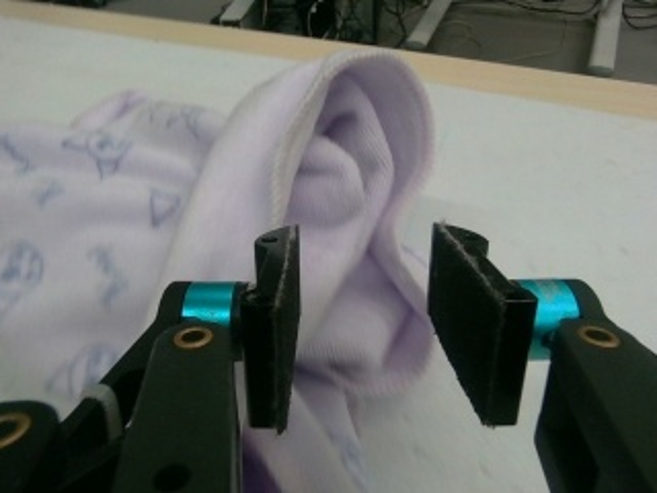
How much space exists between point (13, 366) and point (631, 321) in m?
0.27

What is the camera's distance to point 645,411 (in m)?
0.06

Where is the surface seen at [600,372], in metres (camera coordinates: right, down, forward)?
(0.038, 0.017, 0.062)

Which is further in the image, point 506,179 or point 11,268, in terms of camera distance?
point 506,179

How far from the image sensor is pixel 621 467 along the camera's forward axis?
0.05m

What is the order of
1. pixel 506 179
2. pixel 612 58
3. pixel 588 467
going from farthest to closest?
pixel 612 58
pixel 506 179
pixel 588 467

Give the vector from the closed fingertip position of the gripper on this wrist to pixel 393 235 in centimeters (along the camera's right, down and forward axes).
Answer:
(1.9, -1.3, 6.5)

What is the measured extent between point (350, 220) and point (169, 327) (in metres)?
0.11

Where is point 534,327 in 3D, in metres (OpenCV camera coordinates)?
(0.036, 0.014, 0.078)

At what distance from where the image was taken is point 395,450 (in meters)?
0.16

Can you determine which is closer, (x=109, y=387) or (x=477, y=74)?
(x=109, y=387)

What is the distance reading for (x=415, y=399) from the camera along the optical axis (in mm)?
174

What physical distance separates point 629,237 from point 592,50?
58.11 inches

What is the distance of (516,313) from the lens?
2.94 inches

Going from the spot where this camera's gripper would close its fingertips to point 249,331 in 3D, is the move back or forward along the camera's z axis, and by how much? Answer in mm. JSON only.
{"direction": "back", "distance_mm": 38}

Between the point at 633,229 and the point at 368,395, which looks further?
the point at 633,229

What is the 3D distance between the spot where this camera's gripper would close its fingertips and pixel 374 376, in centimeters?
7.3

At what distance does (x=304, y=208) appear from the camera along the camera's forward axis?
0.17m

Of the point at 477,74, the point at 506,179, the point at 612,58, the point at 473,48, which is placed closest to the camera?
the point at 506,179

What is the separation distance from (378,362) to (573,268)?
0.11 metres

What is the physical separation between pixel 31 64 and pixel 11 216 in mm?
262

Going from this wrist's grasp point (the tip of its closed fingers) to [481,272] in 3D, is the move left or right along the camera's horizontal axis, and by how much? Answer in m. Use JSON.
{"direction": "right", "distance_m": 0.022}

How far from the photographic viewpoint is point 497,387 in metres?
0.08

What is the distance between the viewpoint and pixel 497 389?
7.9 cm

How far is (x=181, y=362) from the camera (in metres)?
0.06

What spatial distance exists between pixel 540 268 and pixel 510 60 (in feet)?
5.07

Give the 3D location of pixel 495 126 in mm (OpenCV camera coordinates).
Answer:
(104, -75, 278)
